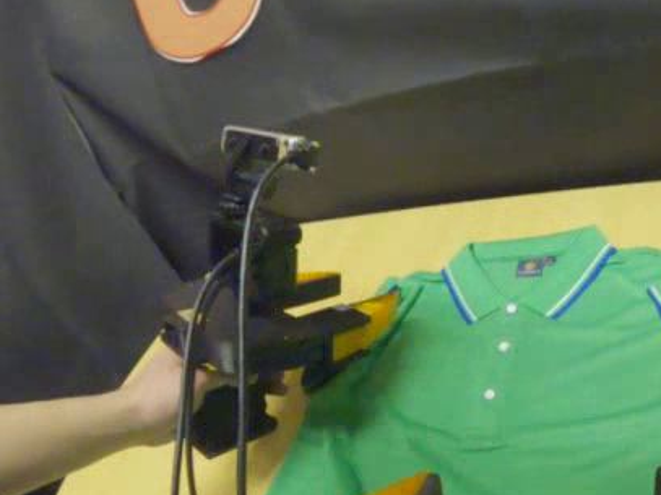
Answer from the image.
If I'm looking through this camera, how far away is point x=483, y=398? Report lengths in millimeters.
about 371 mm
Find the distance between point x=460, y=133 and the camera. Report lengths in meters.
about 0.608 m
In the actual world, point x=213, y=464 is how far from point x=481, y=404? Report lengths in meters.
about 0.277 m
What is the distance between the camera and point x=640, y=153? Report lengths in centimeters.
about 50.2 cm
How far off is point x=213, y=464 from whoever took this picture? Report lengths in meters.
about 0.465 m
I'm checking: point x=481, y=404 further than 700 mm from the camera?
nope
